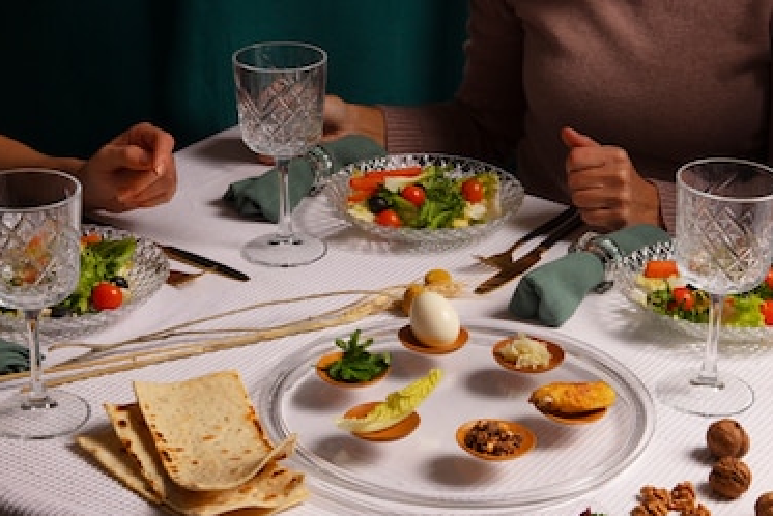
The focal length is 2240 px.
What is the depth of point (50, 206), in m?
1.65
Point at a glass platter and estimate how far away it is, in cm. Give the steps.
Position in the image: (456, 405)
Edge pixels: (266, 425), (651, 430)
Apparent size = sqrt((651 - 266)**2 + (430 - 425)**2) = 385 px
Physical size ~ 28.4 cm
Distance = focal length * physical size / apparent size = 2240 * 28.4 / 385 = 165.2 cm
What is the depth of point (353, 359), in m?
1.73
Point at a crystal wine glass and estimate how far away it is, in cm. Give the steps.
Position in the image: (30, 278)
Edge pixels: (21, 168), (40, 438)
Apparent size = sqrt((40 - 21)**2 + (438 - 168)**2) = 271 px
Physical size ~ 20.0 cm
Distance = focal length * physical size / apparent size = 2240 * 20.0 / 271 = 165.3 cm
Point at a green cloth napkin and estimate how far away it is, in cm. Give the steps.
Position in the image: (573, 278)
Edge pixels: (512, 313), (657, 226)
Apparent size = sqrt((657 - 512)**2 + (313 - 226)**2) = 169 px
Physical size ~ 14.0 cm
Distance = focal length * physical size / apparent size = 2240 * 14.0 / 169 = 185.6 cm
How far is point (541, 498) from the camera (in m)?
1.58
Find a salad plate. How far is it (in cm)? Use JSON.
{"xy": [730, 330], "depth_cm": 181.3}
